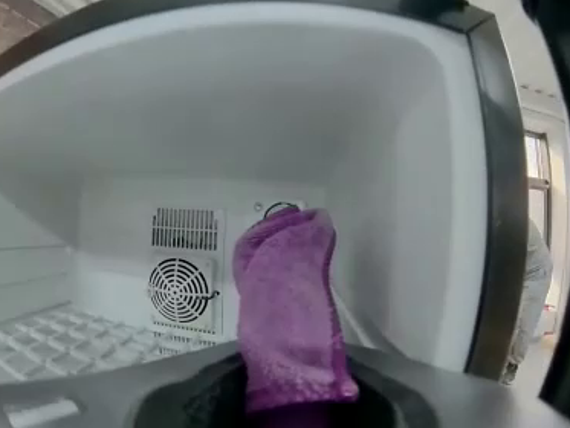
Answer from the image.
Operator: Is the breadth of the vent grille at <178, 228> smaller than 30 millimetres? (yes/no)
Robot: No.
